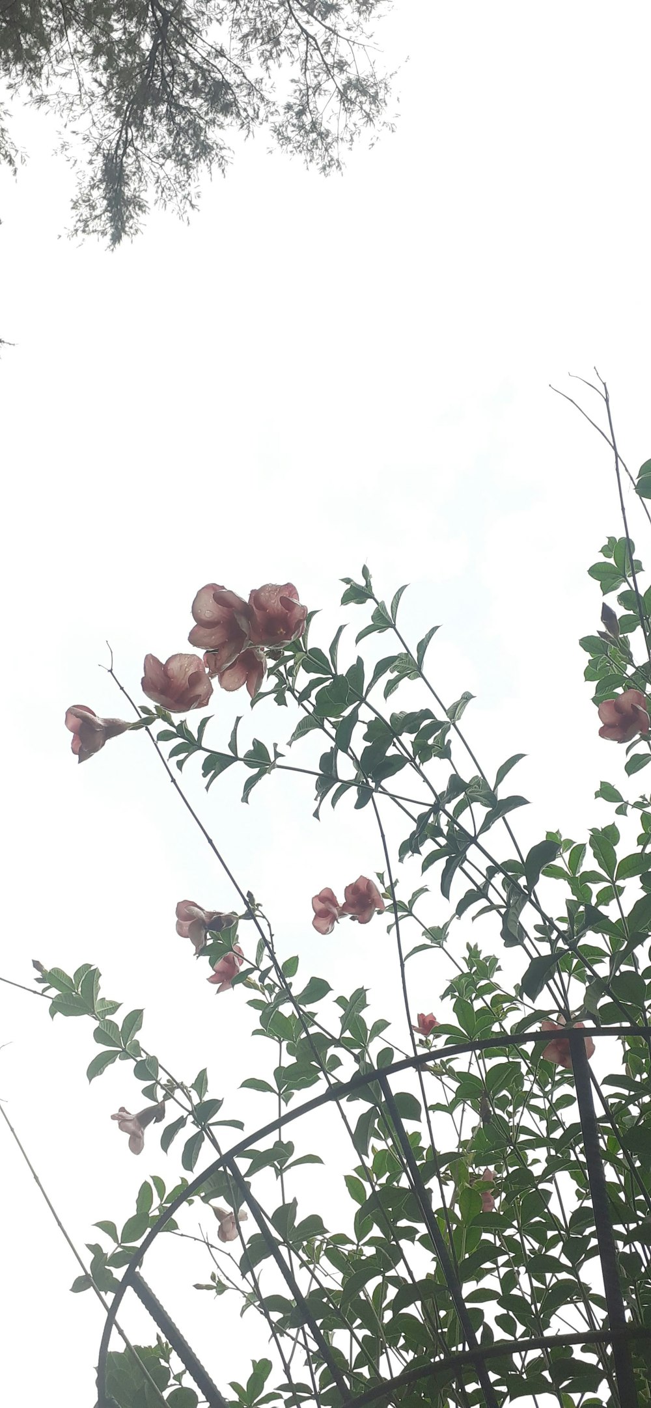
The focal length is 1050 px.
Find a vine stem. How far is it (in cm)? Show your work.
Pixel: (288, 991)
Edges: (107, 642), (446, 1346)
Size in the image = √((446 - 107)² + (1346 - 642)²) = 781 px
Real size ≈ 80.2 cm
Distance = focal length × real size / size in the image = 1050 × 80.2 / 781 = 107.8 cm
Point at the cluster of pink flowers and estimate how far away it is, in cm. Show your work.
Pixel: (221, 658)
Edges: (72, 748), (297, 596)
Size in the image = √((297 - 72)² + (748 - 596)²) = 272 px
Real size ≈ 28.2 cm
Distance = focal length × real size / size in the image = 1050 × 28.2 / 272 = 108.9 cm
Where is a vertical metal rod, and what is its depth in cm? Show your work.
Pixel: (290, 1280)
Edges: (228, 1159), (347, 1401)
Size in the image = √((347 - 228)² + (1401 - 1159)²) = 270 px
Real size ≈ 23.7 cm
Distance = focal length × real size / size in the image = 1050 × 23.7 / 270 = 92.2 cm
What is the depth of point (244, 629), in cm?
107.1
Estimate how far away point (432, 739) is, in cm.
115.2
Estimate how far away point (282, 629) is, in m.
1.081
